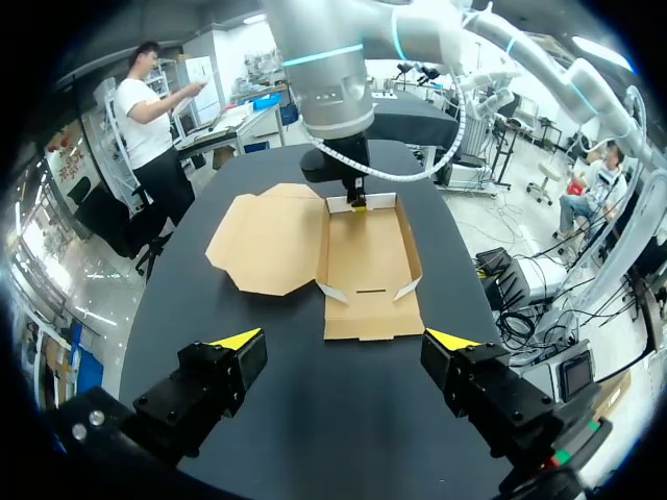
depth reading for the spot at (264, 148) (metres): 1.917
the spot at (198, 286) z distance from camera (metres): 0.355
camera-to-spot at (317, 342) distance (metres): 0.287
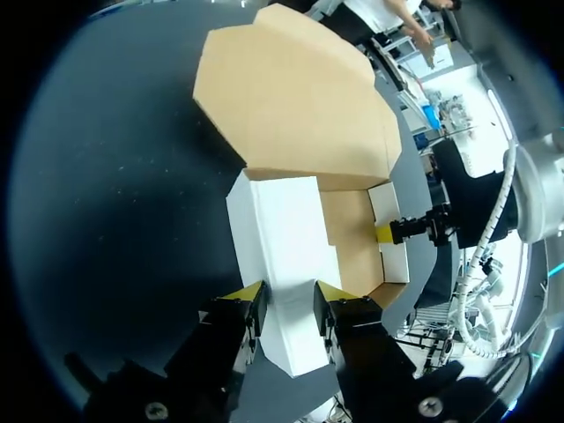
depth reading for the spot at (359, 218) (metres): 0.219
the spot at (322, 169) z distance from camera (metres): 0.139
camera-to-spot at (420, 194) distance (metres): 0.408
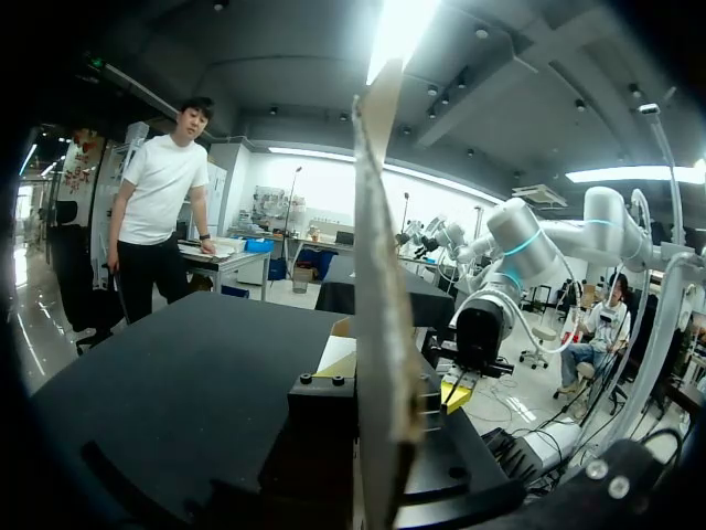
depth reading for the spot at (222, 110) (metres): 2.718
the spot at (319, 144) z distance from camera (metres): 3.852
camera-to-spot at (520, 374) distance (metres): 1.726
